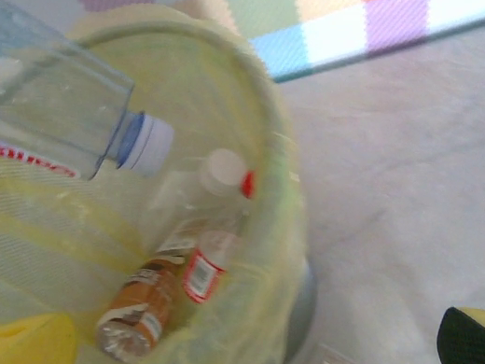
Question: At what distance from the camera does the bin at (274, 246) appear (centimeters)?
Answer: 15.5 centimeters

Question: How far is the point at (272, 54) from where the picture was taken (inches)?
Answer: 22.0 inches

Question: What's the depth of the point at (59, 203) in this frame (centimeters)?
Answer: 34.4 centimeters

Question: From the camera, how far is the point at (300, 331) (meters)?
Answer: 0.387 meters

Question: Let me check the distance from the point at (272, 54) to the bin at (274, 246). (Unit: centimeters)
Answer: 46.1 centimeters

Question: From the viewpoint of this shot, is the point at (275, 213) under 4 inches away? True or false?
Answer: False

